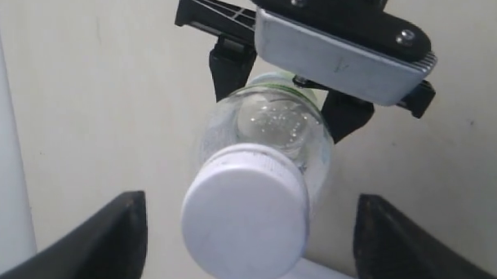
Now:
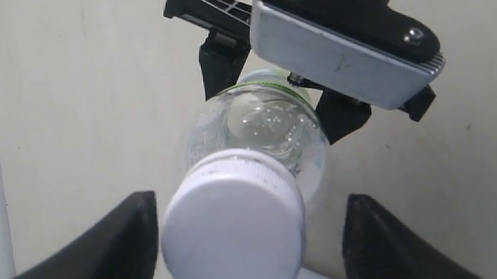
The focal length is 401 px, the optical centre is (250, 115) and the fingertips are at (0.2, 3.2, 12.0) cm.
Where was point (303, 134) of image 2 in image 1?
[307, 130]
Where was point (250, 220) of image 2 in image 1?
[259, 205]
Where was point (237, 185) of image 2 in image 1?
[246, 174]
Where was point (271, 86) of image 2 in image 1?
[277, 88]
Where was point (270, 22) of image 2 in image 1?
[273, 28]
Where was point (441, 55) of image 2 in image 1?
[433, 54]
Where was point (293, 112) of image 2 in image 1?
[297, 110]
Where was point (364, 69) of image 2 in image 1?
[361, 69]
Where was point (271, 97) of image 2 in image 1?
[277, 97]
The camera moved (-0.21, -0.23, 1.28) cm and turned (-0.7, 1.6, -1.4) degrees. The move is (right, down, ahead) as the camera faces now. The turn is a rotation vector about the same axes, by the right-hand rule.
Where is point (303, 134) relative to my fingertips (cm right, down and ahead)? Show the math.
Match in image 1: (307, 130)
Lens distortion: small
Without the rotation = (307, 130) rotated by (0.7, -1.6, 1.4) degrees = (295, 126)
Disparity in x = 295 - 303 = -8 px, too small to triangulate
Estimated depth ~ 15.6 cm
Right of the camera = (x - centre x) * depth / focal length = (303 - 250) * 15.6 / 401 = 2.1 cm
Down from the camera = (y - centre y) * depth / focal length = (134 - 115) * 15.6 / 401 = 0.7 cm
Offset = (right, down, depth) - fingertips = (2.1, 0.7, 15.6) - (0.2, 3.2, 12.0) = (1.9, -2.5, 3.6) cm
Is that point where the fingertips would close? no
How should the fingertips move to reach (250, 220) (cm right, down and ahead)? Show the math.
Match in image 1: (259, 205)
Lens distortion: small
Without the rotation = (259, 205) rotated by (0.7, -1.6, 1.4) degrees = (246, 200)
Disparity in y = 200 - 220 = -20 px
Pixels from centre = 200 - 115 = 85 px
Depth = (focal length * move down - pixels from centre * move ahead) / disparity = (401 * (-0.23) - 85 * 1.28) / (-20) = (-92.23 - 108.8) / (-20) = -201.03 / (-20) = 10.1 cm
Right of the camera = (x - centre x) * depth / focal length = (250 - 250) * 10.1 / 401 = 0.0 cm
Down from the camera = (y - centre y) * depth / focal length = (220 - 115) * 10.1 / 401 = 2.6 cm
Offset = (right, down, depth) - fingertips = (0.0, 2.6, 10.1) - (0.2, 3.2, 12.0) = (-0.2, -0.6, -1.9) cm
Is that point where the fingertips would close? maybe
